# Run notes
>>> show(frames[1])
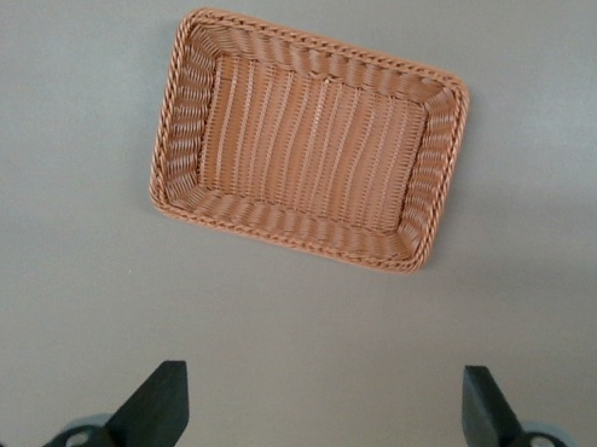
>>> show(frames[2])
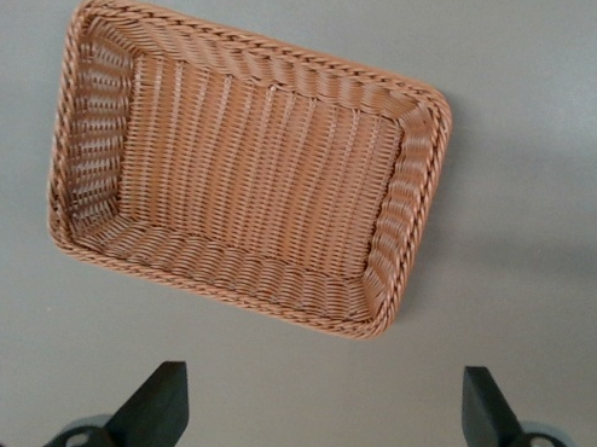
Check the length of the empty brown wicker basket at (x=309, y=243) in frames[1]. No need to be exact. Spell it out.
thirty-four centimetres
